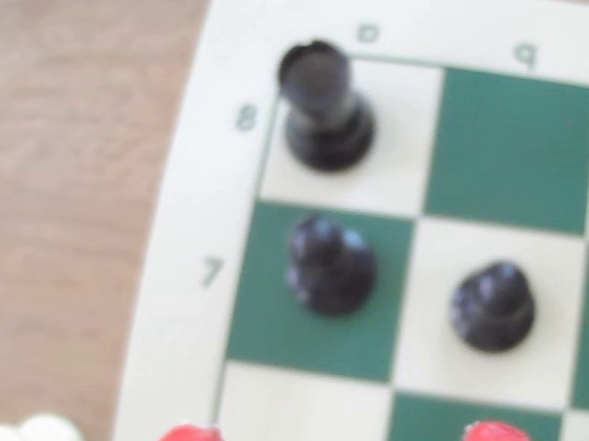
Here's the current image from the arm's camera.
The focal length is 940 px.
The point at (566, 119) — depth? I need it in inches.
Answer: 8.1 in
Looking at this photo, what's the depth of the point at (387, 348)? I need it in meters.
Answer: 0.198 m
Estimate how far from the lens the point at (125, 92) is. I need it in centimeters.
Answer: 22.6 cm
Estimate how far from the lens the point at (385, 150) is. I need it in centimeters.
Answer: 21.0 cm
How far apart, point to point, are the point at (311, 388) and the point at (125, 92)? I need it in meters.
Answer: 0.087 m
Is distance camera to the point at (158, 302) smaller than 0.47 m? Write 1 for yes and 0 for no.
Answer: 1
